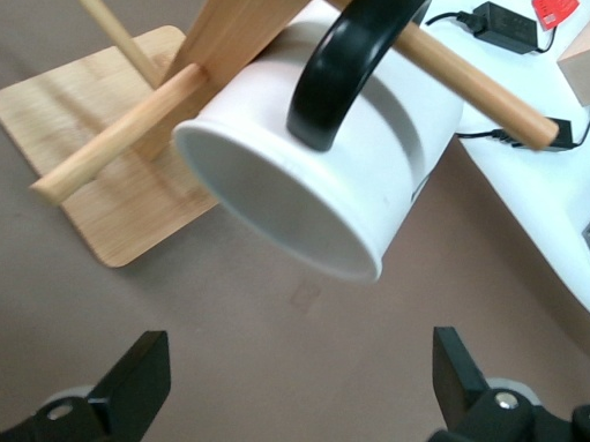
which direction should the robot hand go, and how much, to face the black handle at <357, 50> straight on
About 17 mm right and 98 mm up.
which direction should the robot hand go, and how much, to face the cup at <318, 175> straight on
About 6 mm right and 63 mm up.
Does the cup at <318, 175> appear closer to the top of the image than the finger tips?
Yes.
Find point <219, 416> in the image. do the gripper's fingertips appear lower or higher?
The gripper's fingertips are higher in the image.
